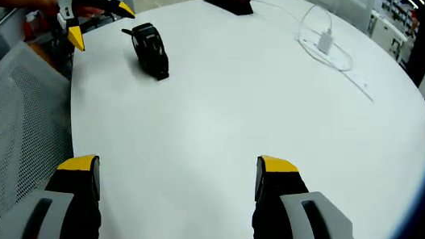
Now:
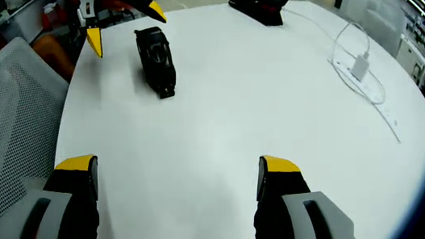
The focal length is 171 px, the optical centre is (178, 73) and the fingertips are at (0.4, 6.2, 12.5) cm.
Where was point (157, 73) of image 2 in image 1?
[152, 61]
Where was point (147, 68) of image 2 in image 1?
[143, 58]
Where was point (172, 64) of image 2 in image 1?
[164, 52]
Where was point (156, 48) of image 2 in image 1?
[152, 39]
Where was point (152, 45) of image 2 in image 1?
[147, 36]
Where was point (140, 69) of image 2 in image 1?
[136, 60]
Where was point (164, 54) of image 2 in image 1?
[158, 43]
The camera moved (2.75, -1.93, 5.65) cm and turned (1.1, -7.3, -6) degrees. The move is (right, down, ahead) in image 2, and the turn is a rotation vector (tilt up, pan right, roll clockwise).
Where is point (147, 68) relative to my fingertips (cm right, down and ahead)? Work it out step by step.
In image 1: (143, 58)
Lens distortion: small
Without the rotation = (143, 58) rotated by (-1.1, 7.3, 6) degrees = (167, 59)
Parallax in x = 167 - 147 = 20 px
Pixels from centre = 167 - 178 = -11 px
Depth = (focal length × move right - pixels from centre × move ahead) / parallax = (171 × 2.75 - (-11) × 5.65) / 20 = (470.25 - (-62.15)) / 20 = 532.4 / 20 = 26.6 cm
Right of the camera = (x - centre x) × depth / focal length = (147 - 178) × 26.6 / 171 = -4.8 cm
Down from the camera = (y - centre y) × depth / focal length = (68 - 73) × 26.6 / 171 = -0.8 cm
From the fingertips = (right, down, depth) - fingertips = (-4.8, -0.8, 26.6) - (0.4, 6.2, 12.5) = (-5.2, -7.0, 14.1) cm
Between the fingers? no
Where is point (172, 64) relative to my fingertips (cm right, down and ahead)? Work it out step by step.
In image 1: (164, 52)
Lens distortion: small
Without the rotation = (164, 52) rotated by (-1.1, 7.3, 6) degrees = (188, 55)
Parallax in x = 188 - 172 = 16 px
Pixels from centre = 188 - 178 = 10 px
Depth = (focal length × move right - pixels from centre × move ahead) / parallax = (171 × 2.75 - 10 × 5.65) / 16 = (470.25 - 56.5) / 16 = 413.75 / 16 = 25.9 cm
Right of the camera = (x - centre x) × depth / focal length = (172 - 178) × 25.9 / 171 = -0.9 cm
Down from the camera = (y - centre y) × depth / focal length = (64 - 73) × 25.9 / 171 = -1.4 cm
From the fingertips = (right, down, depth) - fingertips = (-0.9, -1.4, 25.9) - (0.4, 6.2, 12.5) = (-1.3, -7.6, 13.4) cm
Between the fingers? no
